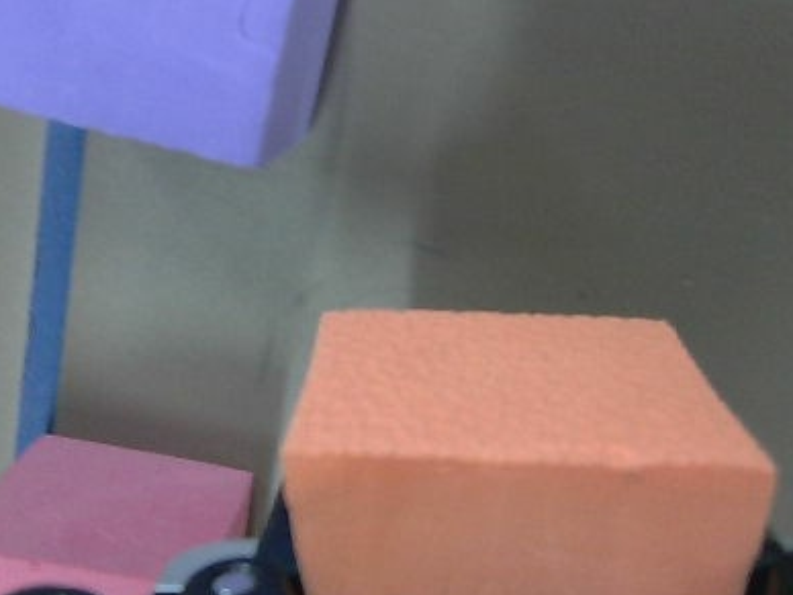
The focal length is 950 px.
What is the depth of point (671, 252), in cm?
23.6
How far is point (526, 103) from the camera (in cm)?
23.3
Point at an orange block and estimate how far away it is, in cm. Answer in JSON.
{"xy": [528, 497], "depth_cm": 11.0}
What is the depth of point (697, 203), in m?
0.234
